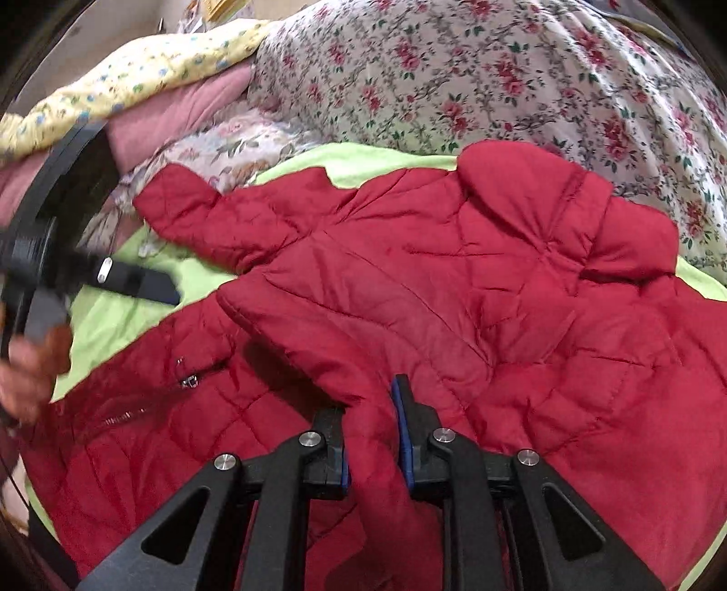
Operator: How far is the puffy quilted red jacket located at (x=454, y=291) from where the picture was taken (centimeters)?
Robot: Around 18.5cm
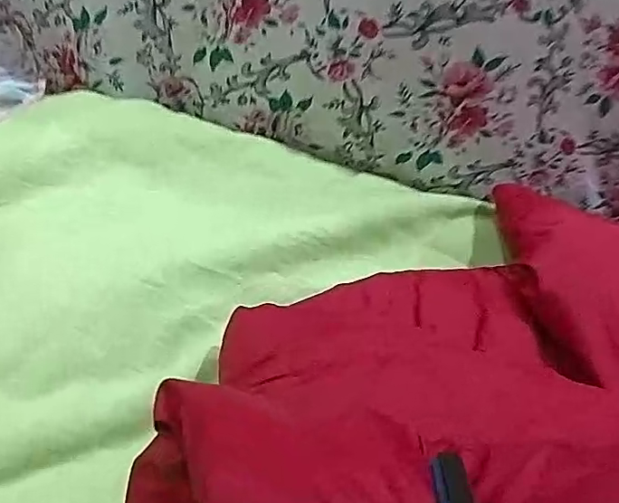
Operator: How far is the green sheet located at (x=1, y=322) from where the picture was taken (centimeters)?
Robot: Around 24.0cm
